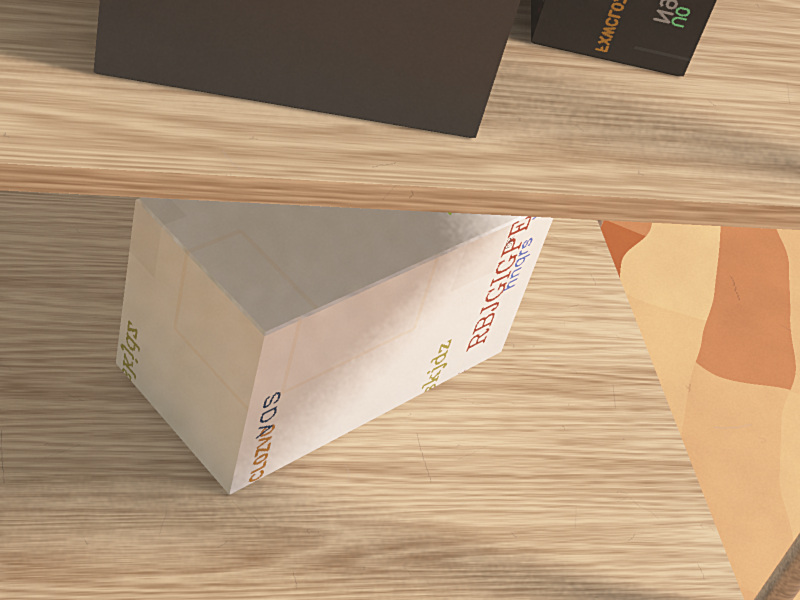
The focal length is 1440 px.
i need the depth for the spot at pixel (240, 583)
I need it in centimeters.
45.2cm

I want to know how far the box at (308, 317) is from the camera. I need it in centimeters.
43.2cm

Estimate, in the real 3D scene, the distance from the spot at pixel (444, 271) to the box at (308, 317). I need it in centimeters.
6.0cm

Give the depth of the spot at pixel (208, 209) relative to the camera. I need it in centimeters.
45.4cm

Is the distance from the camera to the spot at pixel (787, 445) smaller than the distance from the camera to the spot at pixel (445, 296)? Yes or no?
No

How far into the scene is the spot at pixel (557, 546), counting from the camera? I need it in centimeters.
49.0cm

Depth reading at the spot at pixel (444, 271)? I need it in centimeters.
47.3cm

